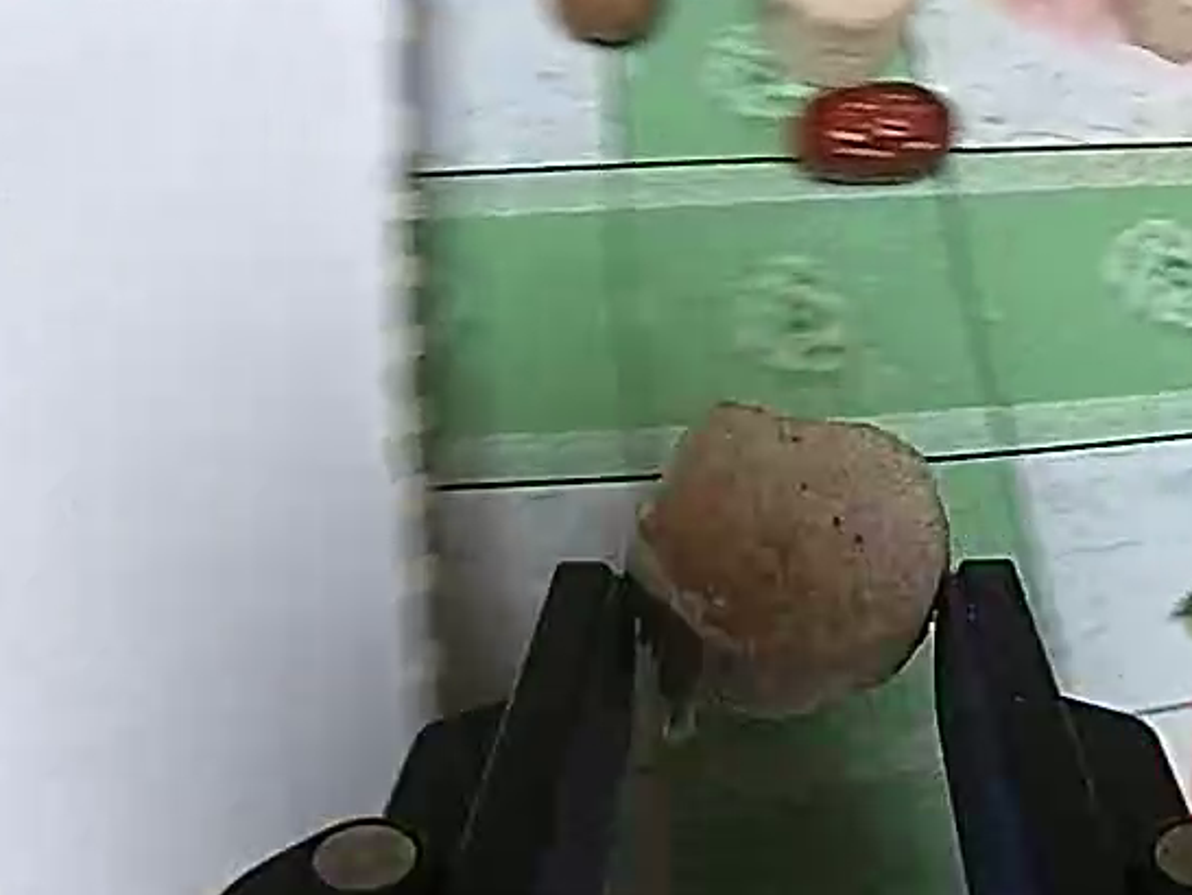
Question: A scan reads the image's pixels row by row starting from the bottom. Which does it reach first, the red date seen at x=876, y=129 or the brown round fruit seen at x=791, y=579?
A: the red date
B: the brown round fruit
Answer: B

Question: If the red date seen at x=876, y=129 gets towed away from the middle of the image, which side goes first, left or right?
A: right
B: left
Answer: A

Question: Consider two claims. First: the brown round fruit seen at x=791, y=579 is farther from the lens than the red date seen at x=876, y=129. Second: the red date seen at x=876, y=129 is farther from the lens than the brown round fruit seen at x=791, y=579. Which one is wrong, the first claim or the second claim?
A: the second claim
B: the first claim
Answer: B

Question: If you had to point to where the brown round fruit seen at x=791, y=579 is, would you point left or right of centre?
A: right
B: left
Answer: A

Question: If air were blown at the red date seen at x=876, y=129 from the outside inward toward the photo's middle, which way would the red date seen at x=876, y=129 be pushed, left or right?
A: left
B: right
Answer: A

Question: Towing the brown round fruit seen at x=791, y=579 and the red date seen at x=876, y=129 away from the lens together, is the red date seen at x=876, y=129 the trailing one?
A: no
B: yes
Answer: A

